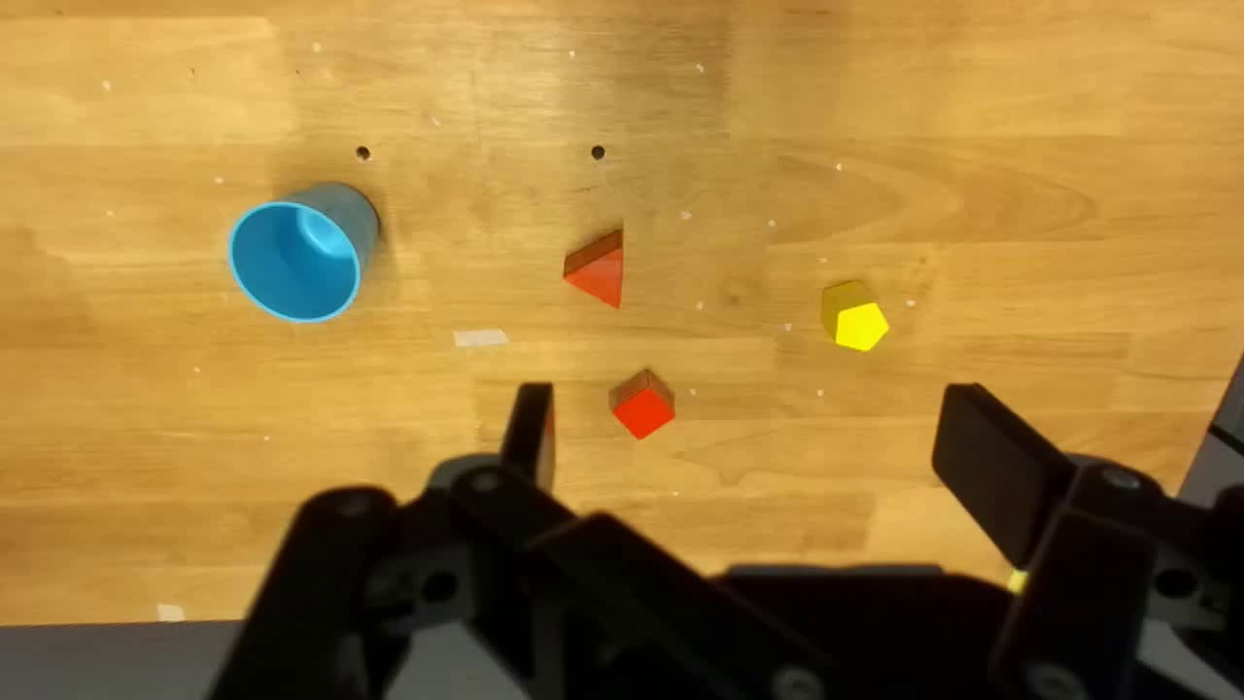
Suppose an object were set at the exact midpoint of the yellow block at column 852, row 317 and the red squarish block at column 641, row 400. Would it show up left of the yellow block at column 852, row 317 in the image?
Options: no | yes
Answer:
yes
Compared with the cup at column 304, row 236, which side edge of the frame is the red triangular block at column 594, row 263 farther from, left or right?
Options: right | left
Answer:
left
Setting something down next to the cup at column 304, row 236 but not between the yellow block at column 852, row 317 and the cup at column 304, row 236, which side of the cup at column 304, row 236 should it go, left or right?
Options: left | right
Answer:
left
